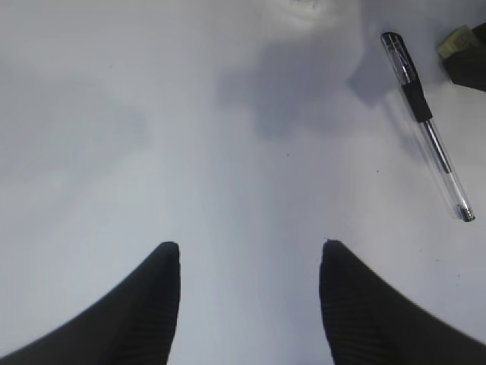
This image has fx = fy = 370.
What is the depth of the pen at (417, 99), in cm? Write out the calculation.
Actual size ≈ 15.0 cm
Endpoints: (389, 32), (469, 221)
Size in pixels = √((469 − 389)² + (221 − 32)²) = 205 px
Distance = focal length × actual size ÷ size in pixels = 370 × 15.0 ÷ 205 = 27.1 cm
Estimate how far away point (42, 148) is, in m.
0.248
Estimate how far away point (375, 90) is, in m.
0.270
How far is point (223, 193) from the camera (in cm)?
26.3
